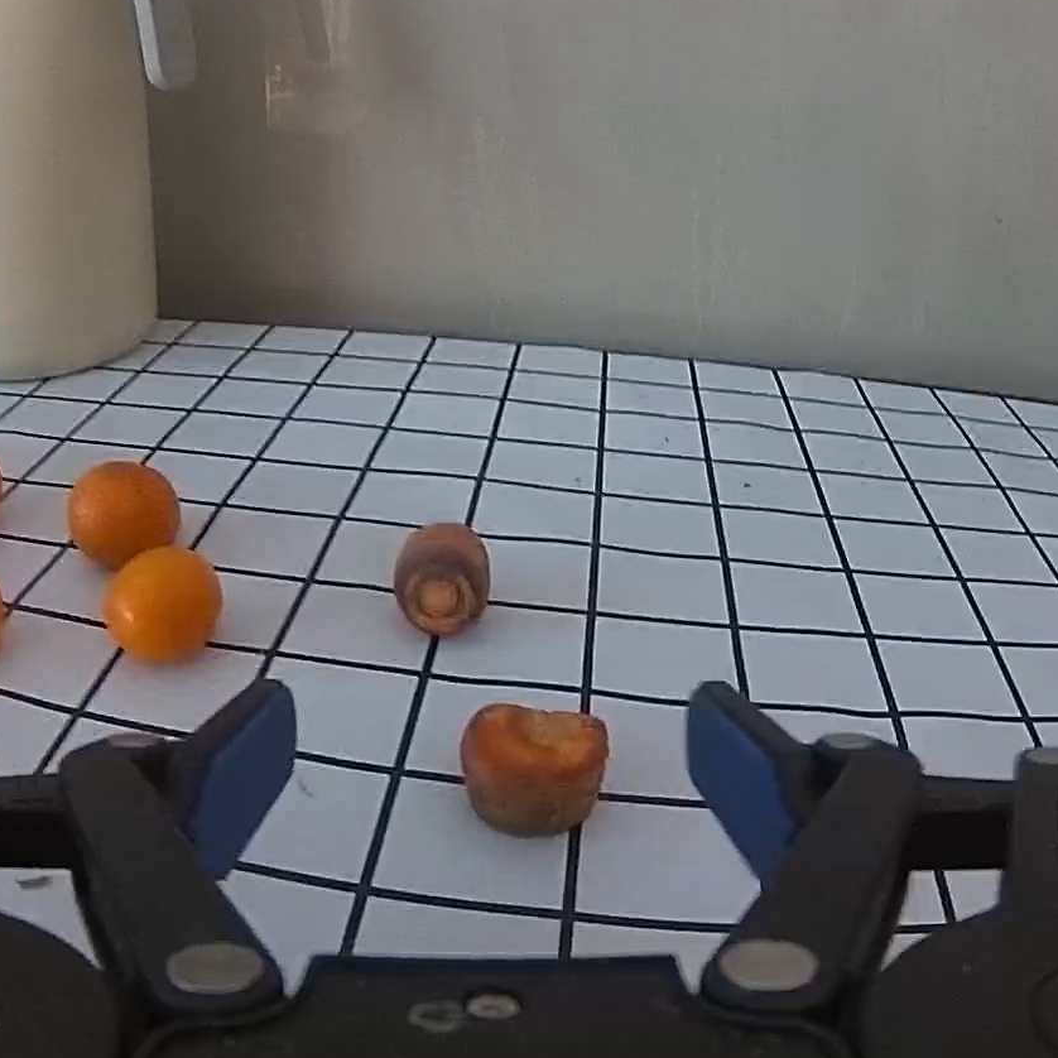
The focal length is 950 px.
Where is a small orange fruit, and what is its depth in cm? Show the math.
Pixel: (163, 607)
Endpoints: (162, 547), (162, 662)
Size in pixels = 662 − 547 = 115 px
Real size ≈ 3.4 cm
Depth = focal length × real size / size in pixels = 950 × 3.4 / 115 = 28.1 cm
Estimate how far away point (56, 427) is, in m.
0.411
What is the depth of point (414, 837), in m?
0.221
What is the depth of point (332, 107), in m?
0.511
